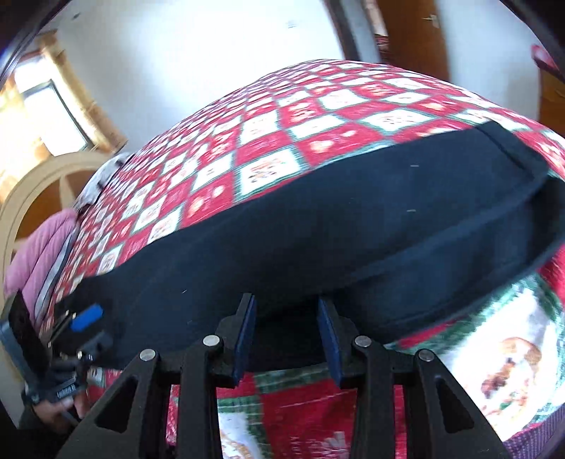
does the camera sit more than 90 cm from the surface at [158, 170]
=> No
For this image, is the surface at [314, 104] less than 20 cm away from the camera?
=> No
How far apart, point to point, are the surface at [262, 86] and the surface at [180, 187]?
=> 75.8 cm
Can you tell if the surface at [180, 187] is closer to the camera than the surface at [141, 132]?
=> Yes
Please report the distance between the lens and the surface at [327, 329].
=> 8.5 cm
